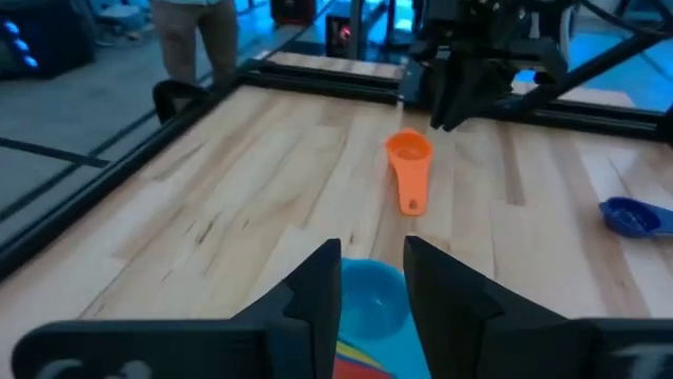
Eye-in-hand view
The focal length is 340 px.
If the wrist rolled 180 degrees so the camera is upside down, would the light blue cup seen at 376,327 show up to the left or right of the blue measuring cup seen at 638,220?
Right

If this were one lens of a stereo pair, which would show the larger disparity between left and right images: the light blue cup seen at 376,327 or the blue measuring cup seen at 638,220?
The light blue cup

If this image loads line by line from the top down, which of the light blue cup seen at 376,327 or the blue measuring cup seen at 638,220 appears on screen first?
The blue measuring cup

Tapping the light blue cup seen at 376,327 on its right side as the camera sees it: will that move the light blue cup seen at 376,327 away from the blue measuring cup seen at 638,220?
Yes

